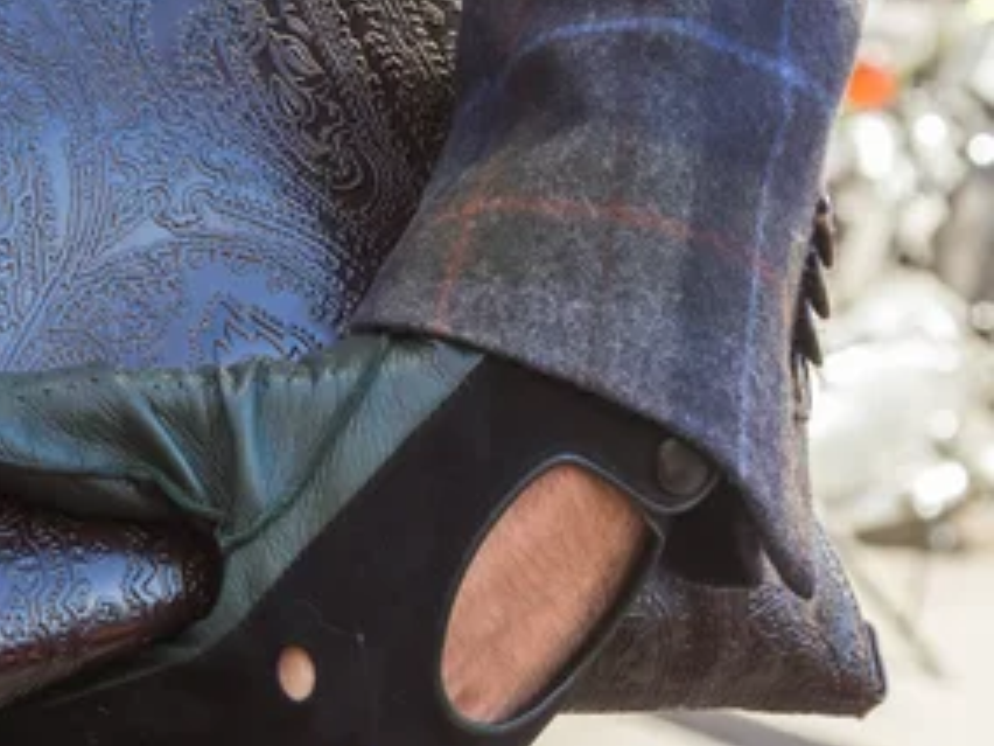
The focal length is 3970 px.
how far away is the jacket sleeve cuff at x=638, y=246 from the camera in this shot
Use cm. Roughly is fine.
Around 88 cm.
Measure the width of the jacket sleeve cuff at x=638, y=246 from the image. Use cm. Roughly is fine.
Around 13 cm.
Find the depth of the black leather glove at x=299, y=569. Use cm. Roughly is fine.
Around 83 cm.
